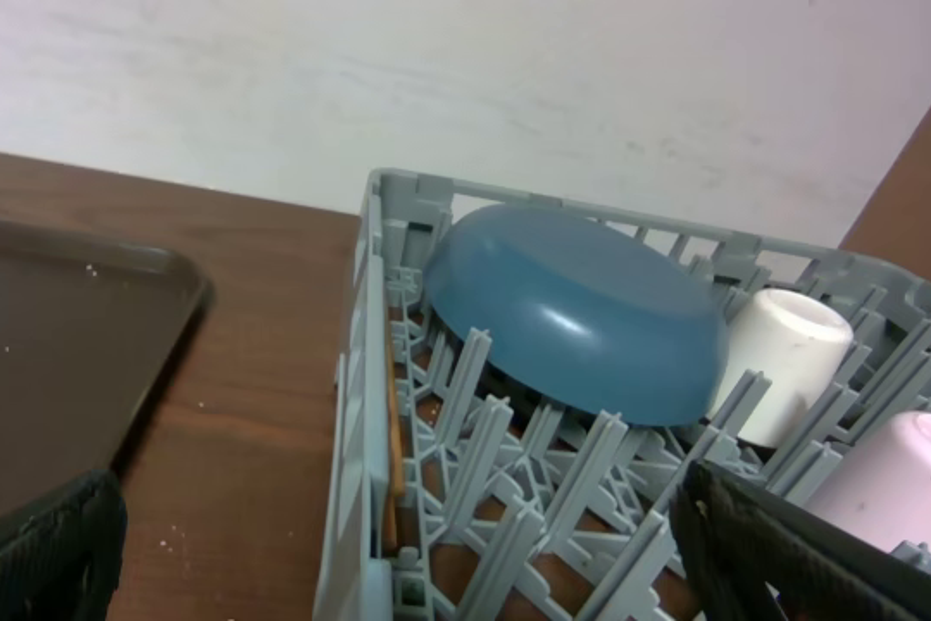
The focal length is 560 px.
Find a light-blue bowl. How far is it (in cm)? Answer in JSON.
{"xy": [604, 321], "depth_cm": 29.0}
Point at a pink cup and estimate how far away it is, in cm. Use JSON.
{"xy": [880, 497], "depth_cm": 25.2}
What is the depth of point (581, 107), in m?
0.56
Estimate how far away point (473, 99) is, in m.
0.55
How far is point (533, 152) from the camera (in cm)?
57.9
